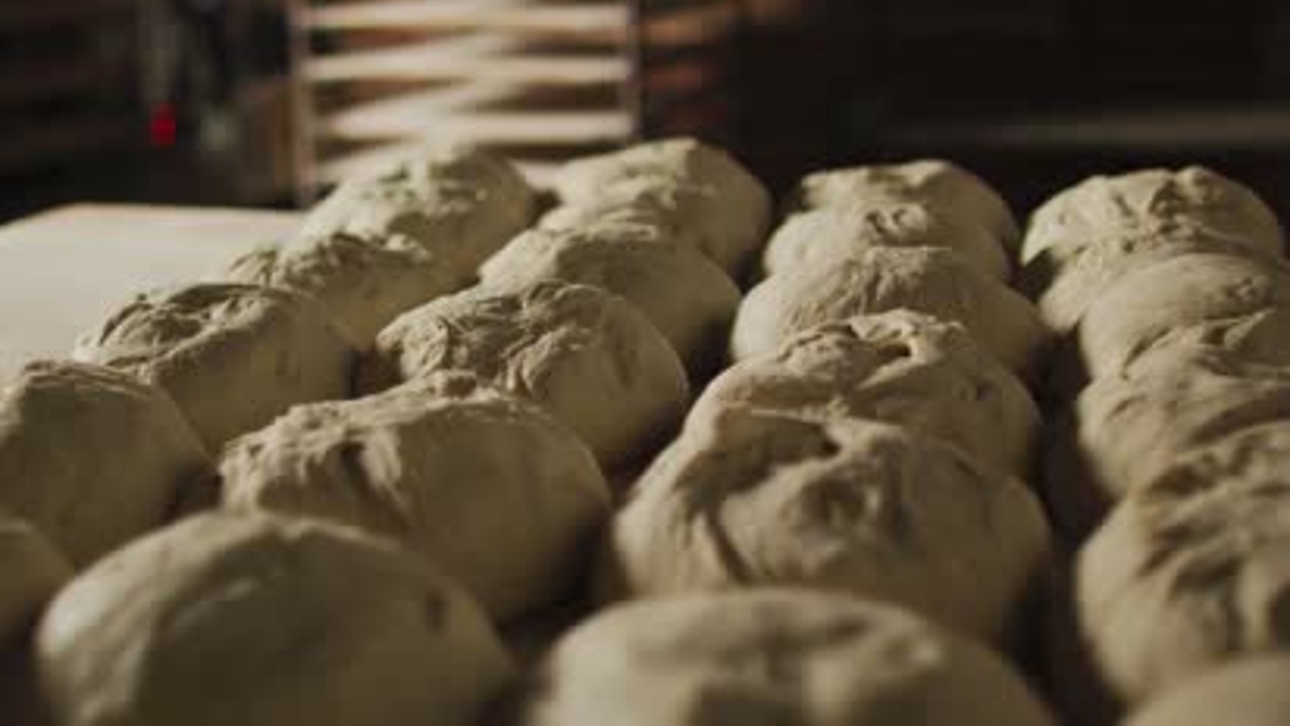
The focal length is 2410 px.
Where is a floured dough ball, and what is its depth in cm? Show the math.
Location: (831, 521)
Edge pixels: (627, 505), (1047, 539)
Span in the image = sqrt((1047 - 627)**2 + (539 - 505)**2) = 421 px
True span ~ 18.0 cm
Depth = focal length * true span / span in the image = 2410 * 18.0 / 421 = 103.0 cm
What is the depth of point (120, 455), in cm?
111.8
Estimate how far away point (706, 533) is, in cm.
102.1
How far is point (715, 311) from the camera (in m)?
1.446
